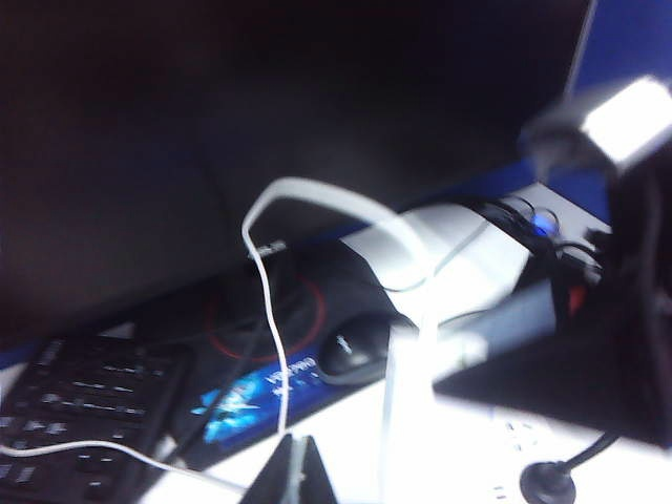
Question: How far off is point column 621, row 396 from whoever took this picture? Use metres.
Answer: Approx. 0.174m.

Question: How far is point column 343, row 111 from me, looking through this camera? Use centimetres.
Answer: Approx. 34.5cm.

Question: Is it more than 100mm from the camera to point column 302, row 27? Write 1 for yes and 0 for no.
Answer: 1

